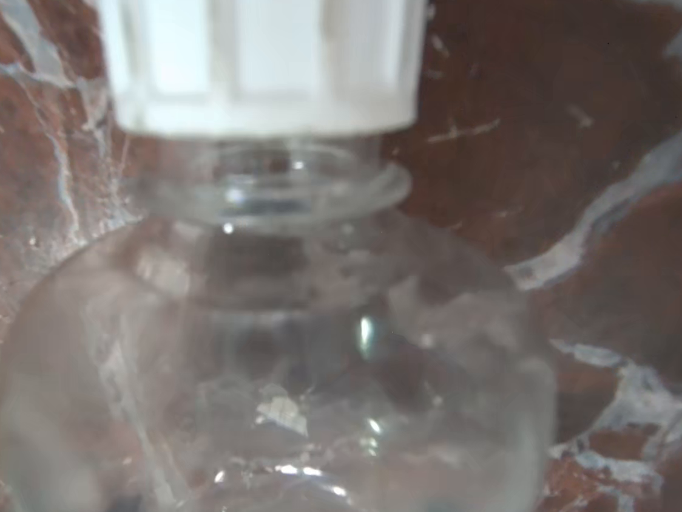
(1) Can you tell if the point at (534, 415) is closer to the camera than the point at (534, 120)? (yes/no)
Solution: no
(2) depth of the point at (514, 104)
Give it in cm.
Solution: 8.3 centimeters
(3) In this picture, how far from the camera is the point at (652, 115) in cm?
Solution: 8.6 centimeters
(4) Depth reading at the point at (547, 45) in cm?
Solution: 8.0 centimeters
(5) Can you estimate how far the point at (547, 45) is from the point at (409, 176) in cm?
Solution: 3.0 centimeters
